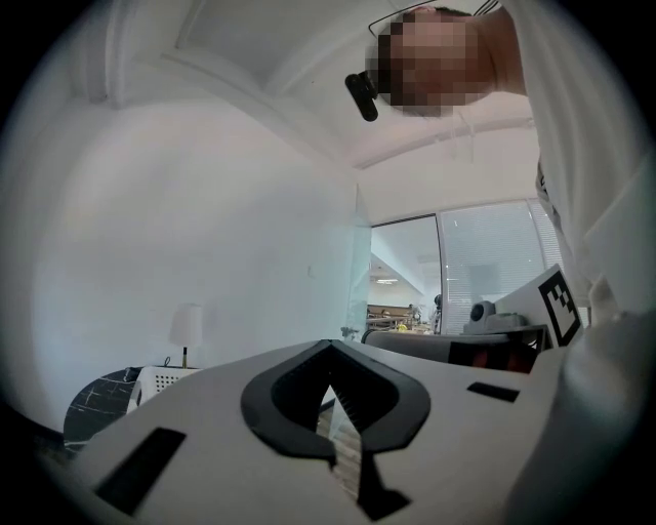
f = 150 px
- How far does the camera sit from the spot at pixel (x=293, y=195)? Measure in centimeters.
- About 125.3 cm from the camera.
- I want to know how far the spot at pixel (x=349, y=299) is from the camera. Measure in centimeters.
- 172.4 cm from the camera.
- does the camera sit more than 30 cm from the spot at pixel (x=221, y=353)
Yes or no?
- Yes.
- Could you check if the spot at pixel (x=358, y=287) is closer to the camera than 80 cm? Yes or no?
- No.
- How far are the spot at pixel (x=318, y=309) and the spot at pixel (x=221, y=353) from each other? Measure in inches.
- Estimated: 33.1 in.
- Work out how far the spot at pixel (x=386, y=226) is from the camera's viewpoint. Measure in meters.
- Its depth is about 2.052 m.
